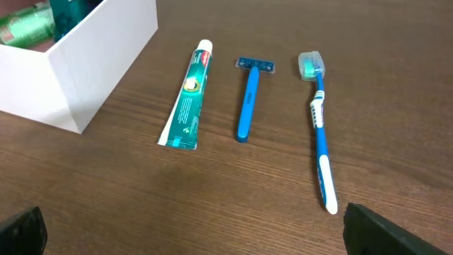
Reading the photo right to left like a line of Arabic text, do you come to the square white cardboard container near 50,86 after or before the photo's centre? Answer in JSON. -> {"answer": "after"}
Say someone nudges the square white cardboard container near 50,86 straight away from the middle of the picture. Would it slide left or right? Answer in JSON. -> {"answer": "left"}
